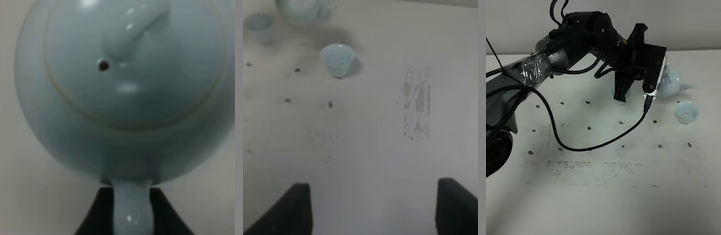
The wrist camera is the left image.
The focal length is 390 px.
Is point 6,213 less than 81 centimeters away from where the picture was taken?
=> yes
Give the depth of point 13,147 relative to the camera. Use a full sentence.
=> Looking through the camera, point 13,147 is about 33 centimeters away.
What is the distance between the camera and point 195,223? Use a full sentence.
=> Relative to the camera, point 195,223 sits at a depth of 24 centimeters.
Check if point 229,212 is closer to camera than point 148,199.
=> no
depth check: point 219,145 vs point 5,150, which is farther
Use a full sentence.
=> Of point 219,145 and point 5,150, the one farther from the camera is point 5,150.
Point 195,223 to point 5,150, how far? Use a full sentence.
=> The 3D distance between point 195,223 and point 5,150 comes to 17 centimeters.
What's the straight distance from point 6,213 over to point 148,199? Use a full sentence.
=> The real-world distance between point 6,213 and point 148,199 is approximately 25 centimeters.
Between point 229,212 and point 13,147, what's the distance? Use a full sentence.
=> Going straight from point 229,212 to point 13,147 covers 18 centimeters.
